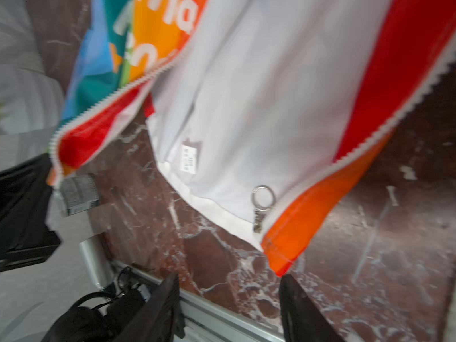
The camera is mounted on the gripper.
<question>Determine the vertical component, in the gripper camera image, of the white zipper teeth at 441,68's offset from the gripper's pointing line. Say it as you would aloud.</question>
<answer>up by nine centimetres</answer>
<question>Exercise: find the lateral displacement from the fingertips to the white zipper teeth at 441,68. Say it as you would aloud.</question>
<answer>right by eight centimetres</answer>
<question>distance from camera to the white zipper teeth at 441,68? Say it as you would aloud.</question>
<answer>seven centimetres</answer>
